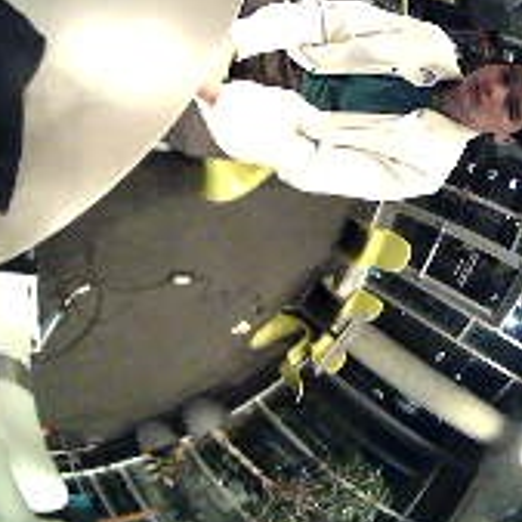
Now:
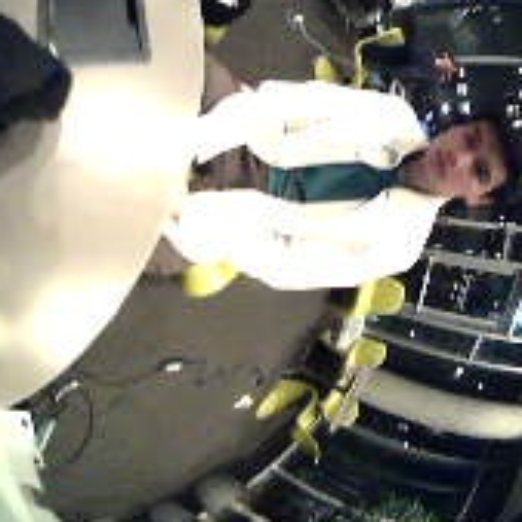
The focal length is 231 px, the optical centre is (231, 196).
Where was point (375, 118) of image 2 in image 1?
[414, 41]
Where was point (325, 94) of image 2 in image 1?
[368, 13]
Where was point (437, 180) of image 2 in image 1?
[470, 106]
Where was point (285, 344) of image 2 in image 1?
[289, 279]
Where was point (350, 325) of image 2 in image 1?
[353, 275]
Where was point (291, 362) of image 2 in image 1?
[291, 299]
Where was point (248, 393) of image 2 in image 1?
[247, 319]
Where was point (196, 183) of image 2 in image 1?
[234, 75]
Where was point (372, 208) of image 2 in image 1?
[403, 125]
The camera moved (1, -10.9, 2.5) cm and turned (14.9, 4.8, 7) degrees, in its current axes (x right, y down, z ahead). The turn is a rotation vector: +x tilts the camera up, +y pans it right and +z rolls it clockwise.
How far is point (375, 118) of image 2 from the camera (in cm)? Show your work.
In image 1: (414, 41)
Lens distortion: too large to triangulate
Depth by eye ≈ 47.4 cm
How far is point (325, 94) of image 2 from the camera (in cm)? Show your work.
In image 1: (368, 13)
Lens distortion: too large to triangulate
Depth by eye ≈ 52.2 cm
